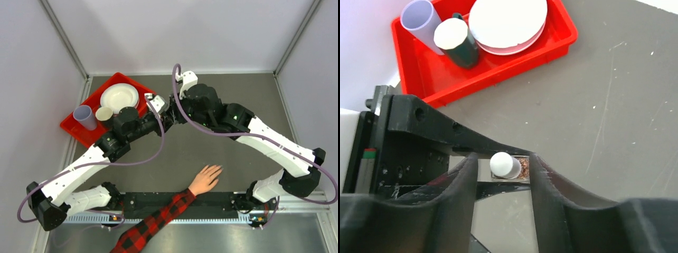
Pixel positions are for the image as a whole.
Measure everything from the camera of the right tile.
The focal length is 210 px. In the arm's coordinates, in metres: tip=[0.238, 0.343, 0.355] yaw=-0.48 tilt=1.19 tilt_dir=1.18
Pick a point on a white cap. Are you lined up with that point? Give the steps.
White cap: at (504, 165)
Where the gripper would land if it went straight down: (503, 156)
Offset right in the image ≈ 0.005 m
Offset up in the image ≈ -0.009 m
Image right, in the arm's axes = (cos(yaw), sin(yaw)) = (cos(-0.48), sin(-0.48)) = (0.887, -0.462)
Image up, in the arm's axes = (-sin(yaw), cos(yaw)) = (0.462, 0.887)
Move = offset right × image right + offset up × image up = 0.005 × (0.887, -0.462) + (-0.009) × (0.462, 0.887) = (0.000, -0.010) m
Target = tip + move = (0.238, 0.343) + (0.000, -0.010) = (0.238, 0.333) m
Distance to move = √(0.000² + (-0.010)²) = 0.010 m
Lined up (within 0.02 m)? 0.010 < 0.02, so yes
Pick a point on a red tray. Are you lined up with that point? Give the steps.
Red tray: at (498, 80)
Where the gripper would land if it went straight down: (503, 156)
Offset right in the image ≈ -0.088 m
Offset up in the image ≈ 0.249 m
Image right, in the arm's axes = (cos(yaw), sin(yaw)) = (cos(-0.48), sin(-0.48)) = (0.887, -0.462)
Image up, in the arm's axes = (-sin(yaw), cos(yaw)) = (0.462, 0.887)
Move = offset right × image right + offset up × image up = -0.088 × (0.887, -0.462) + 0.249 × (0.462, 0.887) = (0.037, 0.262) m
Target = tip + move = (0.238, 0.343) + (0.037, 0.262) = (0.275, 0.605) m
Distance to move = √(0.037² + 0.262²) = 0.265 m
Lined up (within 0.02 m)? 0.265 ≥ 0.02, so no
